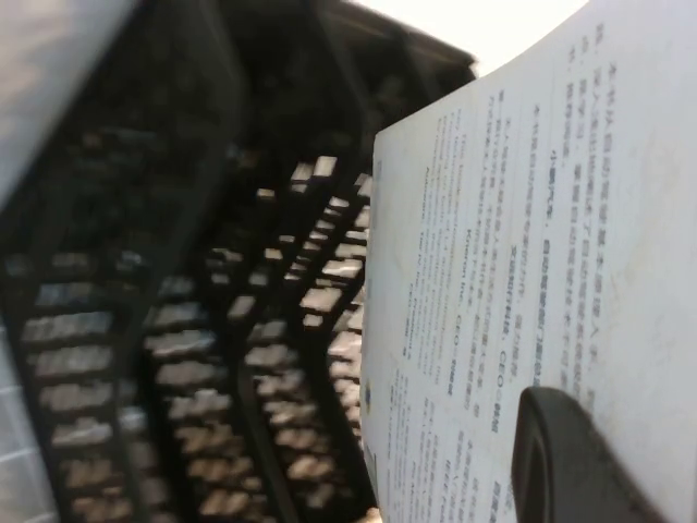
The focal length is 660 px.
**Question:** Where along the depth axis is point (688, 455), counting from the camera? (in cm) Reply in plain English.
**Answer:** 9.4 cm, roughly.

**Question:** how far between point (621, 427) and point (643, 393)
(in cm) Reply in plain English.
**Answer:** Roughly 0.7 cm in a straight line.

**Question:** Compute the depth of point (643, 393) in camera coordinates. (in cm) Reply in plain English.
**Answer:** About 10.7 cm.

**Question:** Please report the distance between the lens and point (566, 397). (in cm) Reply in plain English.
**Answer:** That's 10.6 cm.

**Question:** Distance of point (600, 477) from the lens? (in cm) Reply in plain English.
**Answer:** It's 8.1 cm away.

**Question:** At what distance from the camera does point (675, 481) appear? (in cm) Reply in plain English.
**Answer:** 9.8 cm, roughly.

**Question:** Which object lies further away from the lens, point (552, 474) or point (621, 427)? Reply in plain English.
**Answer:** Point (621, 427) sits farther back.

